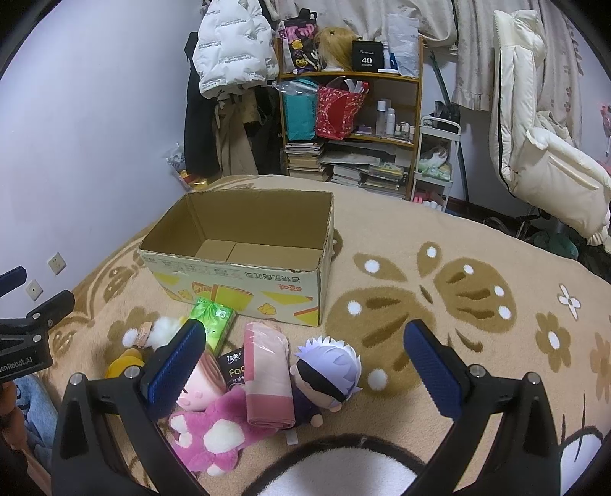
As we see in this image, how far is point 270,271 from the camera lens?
0.741ft

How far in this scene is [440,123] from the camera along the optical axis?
80.4cm

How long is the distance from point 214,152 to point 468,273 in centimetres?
123.7

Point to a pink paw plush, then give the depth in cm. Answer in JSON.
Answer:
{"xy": [214, 431], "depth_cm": 16.3}

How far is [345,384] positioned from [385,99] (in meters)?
1.219

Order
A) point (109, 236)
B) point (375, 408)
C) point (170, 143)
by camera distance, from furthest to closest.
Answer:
point (170, 143) > point (109, 236) > point (375, 408)

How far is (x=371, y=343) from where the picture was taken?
0.273 meters

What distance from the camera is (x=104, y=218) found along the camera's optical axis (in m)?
0.893

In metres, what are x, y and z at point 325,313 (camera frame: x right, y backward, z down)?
(0.028, -0.309, 0.082)

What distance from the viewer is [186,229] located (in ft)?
1.208

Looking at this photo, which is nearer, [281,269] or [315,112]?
[281,269]

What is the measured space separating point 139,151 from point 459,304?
1.439 meters

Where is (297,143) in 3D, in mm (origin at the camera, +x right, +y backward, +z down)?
(-38, -1142, -574)

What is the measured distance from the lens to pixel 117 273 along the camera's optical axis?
0.393m

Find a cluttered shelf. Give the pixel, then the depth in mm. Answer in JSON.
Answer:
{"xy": [351, 114], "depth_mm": 925}

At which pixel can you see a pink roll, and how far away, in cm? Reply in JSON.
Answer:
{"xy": [265, 377], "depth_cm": 20.6}

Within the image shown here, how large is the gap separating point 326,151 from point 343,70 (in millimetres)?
459

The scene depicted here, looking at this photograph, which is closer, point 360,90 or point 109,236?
point 360,90

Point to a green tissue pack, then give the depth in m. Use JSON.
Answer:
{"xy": [214, 320], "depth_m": 0.276}

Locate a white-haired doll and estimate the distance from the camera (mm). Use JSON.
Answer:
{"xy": [328, 372], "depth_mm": 208}

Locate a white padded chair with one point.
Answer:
[542, 145]

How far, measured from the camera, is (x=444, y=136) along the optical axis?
32.19 inches

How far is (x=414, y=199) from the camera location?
113.6 centimetres
